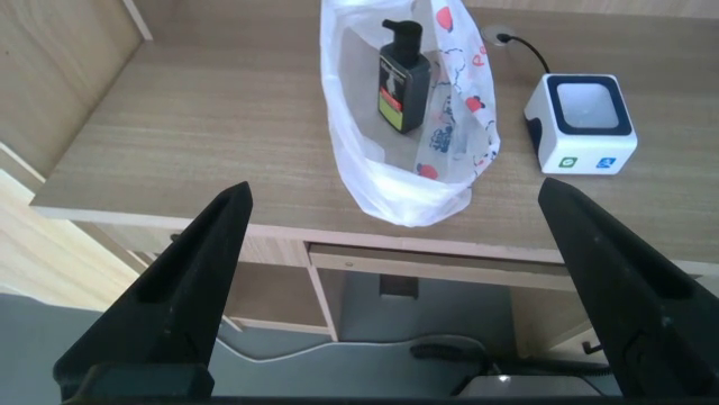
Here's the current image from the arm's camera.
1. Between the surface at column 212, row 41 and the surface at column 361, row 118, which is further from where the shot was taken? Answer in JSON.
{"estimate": "surface at column 212, row 41"}
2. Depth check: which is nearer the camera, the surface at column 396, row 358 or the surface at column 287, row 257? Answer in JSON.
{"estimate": "surface at column 287, row 257"}
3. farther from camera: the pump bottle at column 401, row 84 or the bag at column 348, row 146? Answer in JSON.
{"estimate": "pump bottle"}
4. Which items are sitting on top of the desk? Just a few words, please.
Plastic bag, dark pump bottle inside it, white box-shaped device with a cable
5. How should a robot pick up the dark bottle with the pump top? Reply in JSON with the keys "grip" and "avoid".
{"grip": "hold the bottle by its body and lift it straight up", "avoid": "pressing down on the pump head or snagging the bag"}
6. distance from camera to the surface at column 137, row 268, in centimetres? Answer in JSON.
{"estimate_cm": 67.9}
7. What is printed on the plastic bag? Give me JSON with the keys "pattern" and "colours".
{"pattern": "strawberry-like shapes with small drawings and lettering", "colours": ["red", "blue"]}
